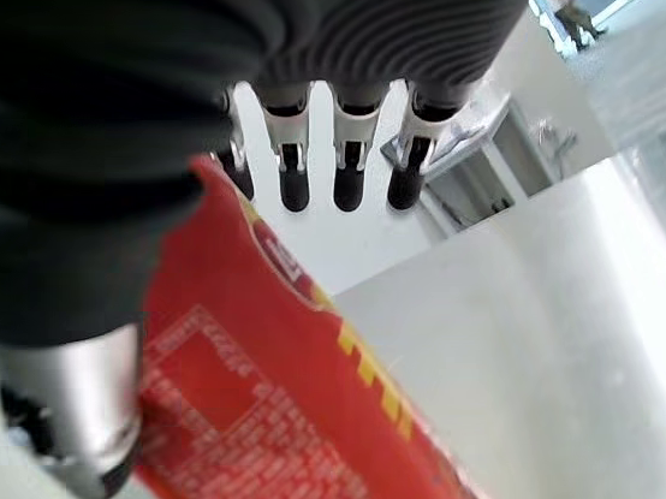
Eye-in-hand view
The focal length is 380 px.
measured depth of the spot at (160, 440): 7.8 cm
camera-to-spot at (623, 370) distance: 19.0 cm
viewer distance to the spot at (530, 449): 18.4 cm
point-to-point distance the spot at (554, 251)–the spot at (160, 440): 32.2 cm
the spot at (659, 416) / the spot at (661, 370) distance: 2.5 cm
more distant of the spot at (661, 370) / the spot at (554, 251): the spot at (554, 251)
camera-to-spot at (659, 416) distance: 16.2 cm
